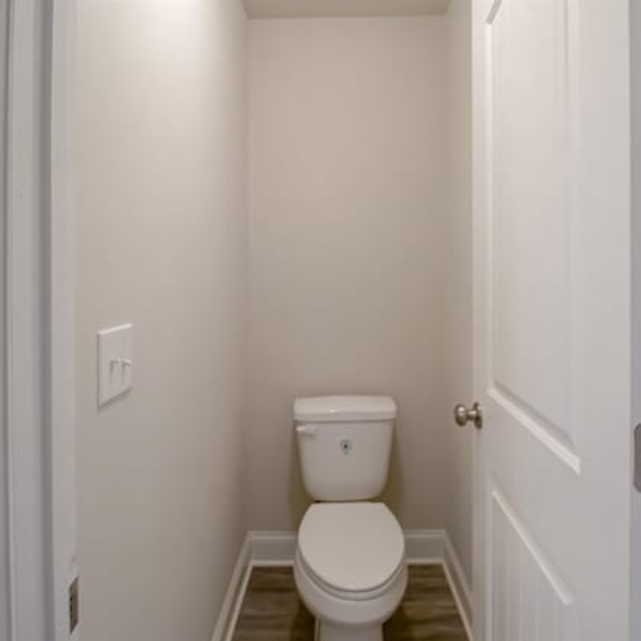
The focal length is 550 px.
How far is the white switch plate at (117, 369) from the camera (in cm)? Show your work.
Edge pixels: (114, 326), (114, 400)
True span ≈ 12.6 cm
Apparent span = 400 - 326 = 74 px
Distance = focal length · true span / apparent span = 550 · 12.6 / 74 = 93.6 cm
